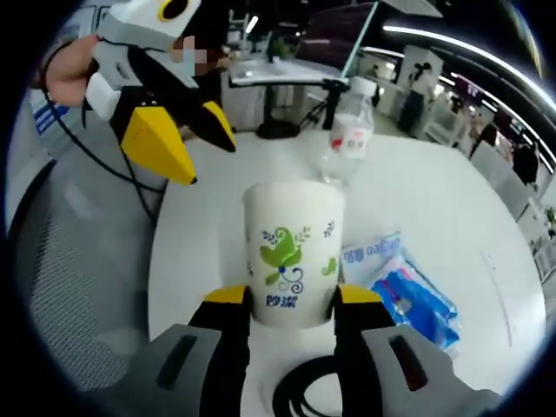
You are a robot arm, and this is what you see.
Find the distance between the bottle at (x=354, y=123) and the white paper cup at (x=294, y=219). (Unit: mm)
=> 188 mm
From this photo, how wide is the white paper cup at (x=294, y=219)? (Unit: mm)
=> 52 mm
